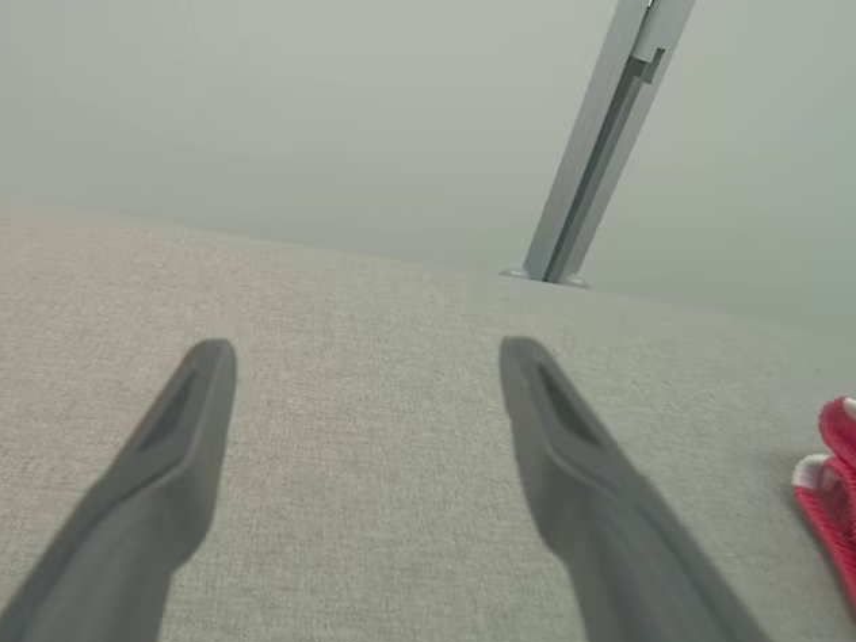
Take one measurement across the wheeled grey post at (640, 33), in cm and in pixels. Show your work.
Real span ~ 6.2 cm
Endpoints: (612, 22), (673, 46)
Apparent span = sqrt((673 - 612)**2 + (46 - 22)**2) = 66 px
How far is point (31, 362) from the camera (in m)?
0.279
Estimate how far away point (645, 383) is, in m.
0.346
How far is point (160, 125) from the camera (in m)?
0.657
